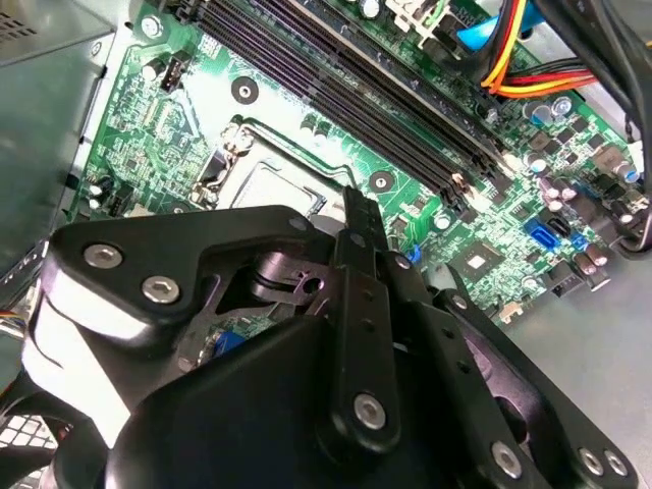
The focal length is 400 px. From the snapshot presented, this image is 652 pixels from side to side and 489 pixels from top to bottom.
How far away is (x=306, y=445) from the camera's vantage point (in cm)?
6.1

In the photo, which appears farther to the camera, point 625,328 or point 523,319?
point 523,319

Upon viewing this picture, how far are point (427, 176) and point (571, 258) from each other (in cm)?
9.6

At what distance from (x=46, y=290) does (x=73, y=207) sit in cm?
17.4

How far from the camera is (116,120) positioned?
0.611 feet

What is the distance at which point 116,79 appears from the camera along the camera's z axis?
0.175 metres

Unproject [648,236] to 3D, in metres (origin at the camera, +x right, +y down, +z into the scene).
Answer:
(0.145, -0.002, 0.179)

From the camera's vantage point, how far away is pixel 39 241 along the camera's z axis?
0.750 ft

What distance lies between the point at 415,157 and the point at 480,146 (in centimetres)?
3.9

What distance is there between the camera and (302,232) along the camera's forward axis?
0.112 m

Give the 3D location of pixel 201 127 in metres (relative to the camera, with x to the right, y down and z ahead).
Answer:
(-0.057, -0.053, 0.186)

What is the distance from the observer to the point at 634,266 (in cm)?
19.8

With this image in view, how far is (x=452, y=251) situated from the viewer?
217mm

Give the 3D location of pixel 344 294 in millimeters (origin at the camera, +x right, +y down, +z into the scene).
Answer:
(4, 12, 91)

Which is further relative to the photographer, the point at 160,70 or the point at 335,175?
the point at 335,175

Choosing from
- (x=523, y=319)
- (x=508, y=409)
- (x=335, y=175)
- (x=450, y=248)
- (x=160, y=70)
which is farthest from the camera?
(x=523, y=319)

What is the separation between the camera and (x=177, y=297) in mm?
71

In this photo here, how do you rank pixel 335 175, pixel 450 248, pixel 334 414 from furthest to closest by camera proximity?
pixel 450 248, pixel 335 175, pixel 334 414

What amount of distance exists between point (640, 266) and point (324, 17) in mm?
188

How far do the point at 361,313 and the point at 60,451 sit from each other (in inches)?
6.14

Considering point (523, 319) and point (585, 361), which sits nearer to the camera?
point (585, 361)

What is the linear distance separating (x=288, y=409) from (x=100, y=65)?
0.180 metres

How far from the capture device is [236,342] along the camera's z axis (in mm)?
263
